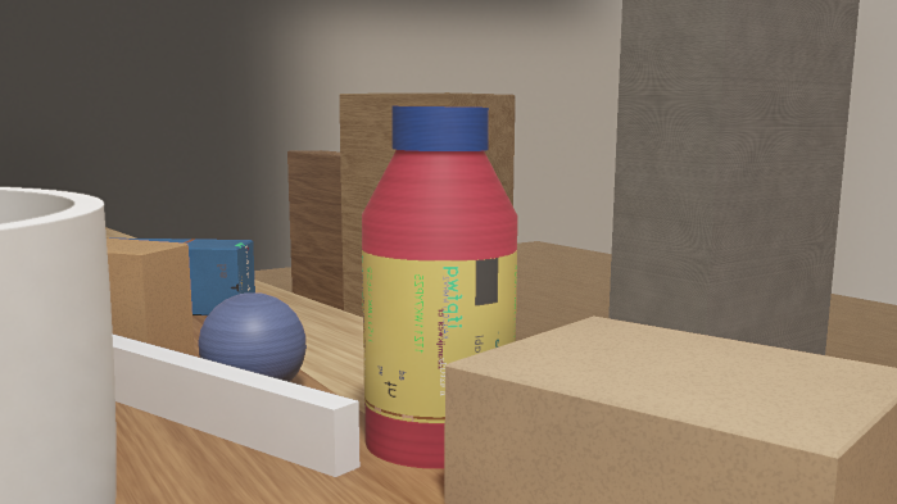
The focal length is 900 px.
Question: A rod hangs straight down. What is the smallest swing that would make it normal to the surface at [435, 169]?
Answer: 62°

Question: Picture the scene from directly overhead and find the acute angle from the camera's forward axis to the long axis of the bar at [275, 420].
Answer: 51°

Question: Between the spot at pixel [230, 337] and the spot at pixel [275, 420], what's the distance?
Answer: 5.4 centimetres

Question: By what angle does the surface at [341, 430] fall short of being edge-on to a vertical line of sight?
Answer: 0°

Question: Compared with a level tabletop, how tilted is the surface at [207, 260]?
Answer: 90°

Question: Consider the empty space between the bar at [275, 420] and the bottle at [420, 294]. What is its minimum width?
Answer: 0.9 centimetres

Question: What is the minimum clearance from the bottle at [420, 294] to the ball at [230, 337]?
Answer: 4.2 centimetres

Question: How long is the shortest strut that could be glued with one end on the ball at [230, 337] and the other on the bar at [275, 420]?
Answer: 0.7 centimetres

